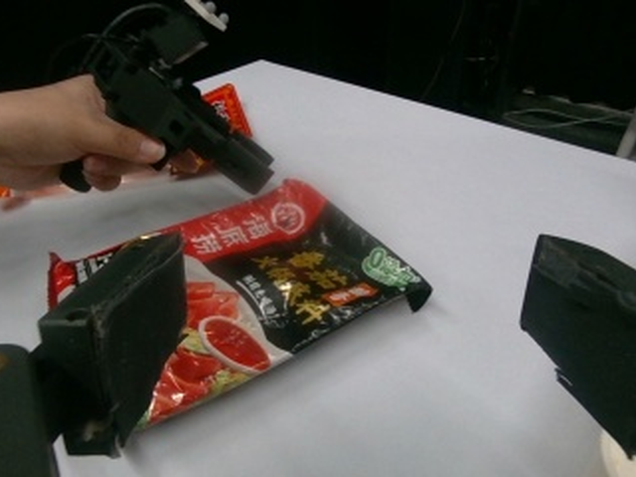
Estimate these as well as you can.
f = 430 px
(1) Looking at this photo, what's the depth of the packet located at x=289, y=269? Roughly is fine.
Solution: 28 cm
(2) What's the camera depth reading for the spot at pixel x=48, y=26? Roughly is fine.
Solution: 100 cm
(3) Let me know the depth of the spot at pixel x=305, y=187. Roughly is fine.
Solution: 34 cm
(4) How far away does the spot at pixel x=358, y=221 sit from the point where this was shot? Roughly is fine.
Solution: 36 cm
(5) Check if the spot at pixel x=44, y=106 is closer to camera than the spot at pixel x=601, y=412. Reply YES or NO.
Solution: NO
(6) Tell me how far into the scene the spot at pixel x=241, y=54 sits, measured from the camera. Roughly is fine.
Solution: 147 cm
